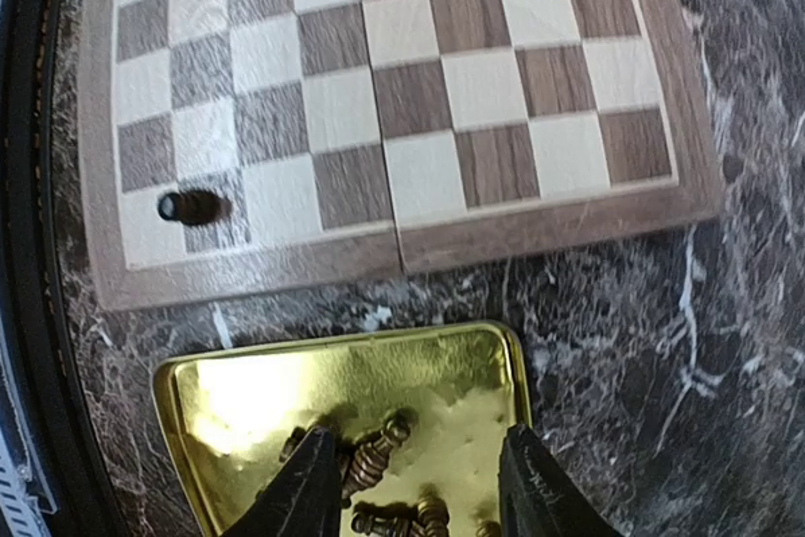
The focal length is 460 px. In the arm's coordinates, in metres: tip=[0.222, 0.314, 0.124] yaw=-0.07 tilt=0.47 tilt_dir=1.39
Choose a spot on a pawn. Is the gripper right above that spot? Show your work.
Pawn: at (195, 206)
Where the gripper would land: (406, 338)
Error right in the picture ≈ -0.082 m
Error up in the picture ≈ 0.056 m
Picture right, in the arm's axes = (cos(yaw), sin(yaw)) = (cos(-0.07), sin(-0.07)) = (0.998, -0.070)
Picture up, in the arm's axes = (-sin(yaw), cos(yaw)) = (0.070, 0.998)
Move = error right × picture right + error up × picture up = -0.082 × (0.998, -0.070) + 0.056 × (0.070, 0.998) = (-0.078, 0.062) m
Target = tip + move = (0.222, 0.314) + (-0.078, 0.062) = (0.144, 0.376) m
Length of the move = √((-0.078)² + 0.062²) = 0.100 m
Lined up (within 0.02 m)? 0.100 ≥ 0.02, so no
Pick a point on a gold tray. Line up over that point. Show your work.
Gold tray: at (232, 405)
Where the gripper would land: (406, 338)
Error right in the picture ≈ -0.085 m
Error up in the picture ≈ -0.037 m
Picture right, in the arm's axes = (cos(yaw), sin(yaw)) = (cos(-0.07), sin(-0.07)) = (0.998, -0.070)
Picture up, in the arm's axes = (-sin(yaw), cos(yaw)) = (0.070, 0.998)
Move = error right × picture right + error up × picture up = -0.085 × (0.998, -0.070) + (-0.037) × (0.070, 0.998) = (-0.087, -0.031) m
Target = tip + move = (0.222, 0.314) + (-0.087, -0.031) = (0.135, 0.283) m
Length of the move = √((-0.087)² + (-0.031)²) = 0.092 m
Lined up already (within 0.02 m)? 0.092 ≥ 0.02, so no
